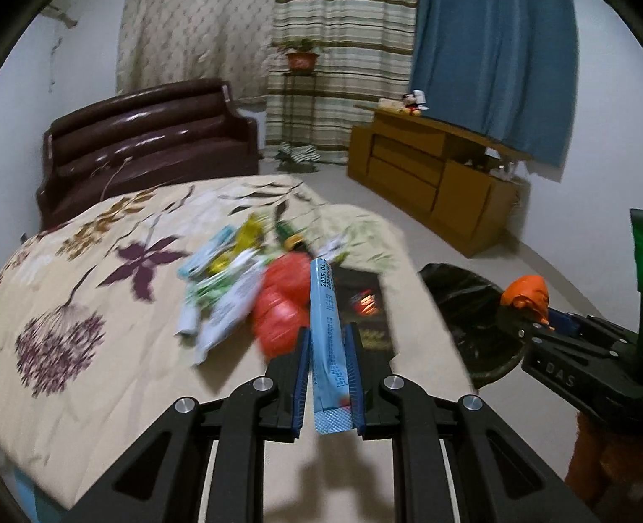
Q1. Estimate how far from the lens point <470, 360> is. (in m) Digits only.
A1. 0.43

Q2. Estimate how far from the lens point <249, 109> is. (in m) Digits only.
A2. 2.31

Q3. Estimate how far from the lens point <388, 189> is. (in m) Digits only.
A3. 1.84

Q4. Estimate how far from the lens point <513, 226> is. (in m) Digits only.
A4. 1.48

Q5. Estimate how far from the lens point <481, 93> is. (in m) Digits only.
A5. 1.31

